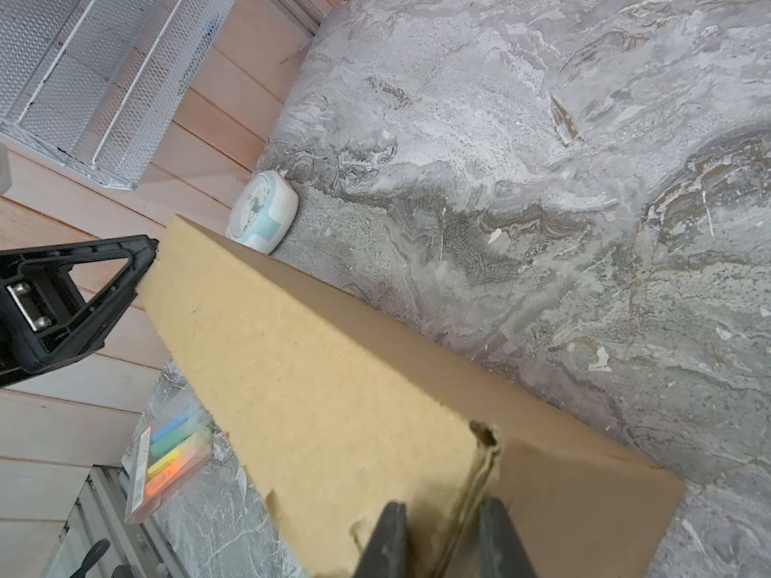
Using the gripper's own axes, the move from the fingertips to the cardboard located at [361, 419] is 2.0 cm left, 0.2 cm up and 2.7 cm forward.
